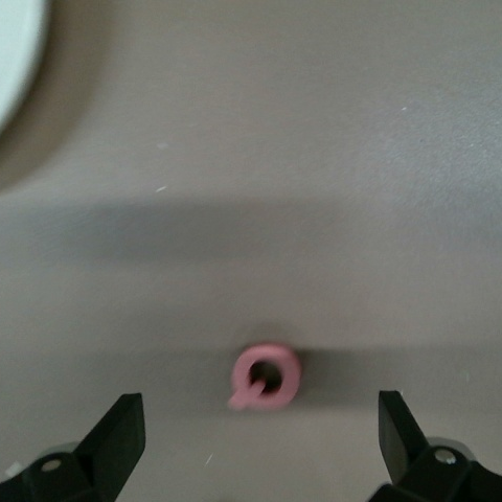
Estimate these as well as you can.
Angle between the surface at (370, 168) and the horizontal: 0 degrees
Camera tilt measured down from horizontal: 78 degrees
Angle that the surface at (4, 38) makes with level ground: 15 degrees
